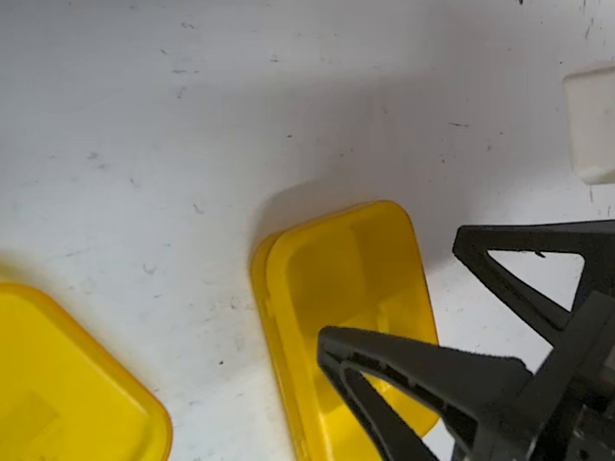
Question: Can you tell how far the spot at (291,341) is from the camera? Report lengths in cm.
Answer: 22.1 cm

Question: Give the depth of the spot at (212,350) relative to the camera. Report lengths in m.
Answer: 0.218 m

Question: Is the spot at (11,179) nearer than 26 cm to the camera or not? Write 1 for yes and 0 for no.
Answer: 1

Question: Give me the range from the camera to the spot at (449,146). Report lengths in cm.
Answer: 29.3 cm

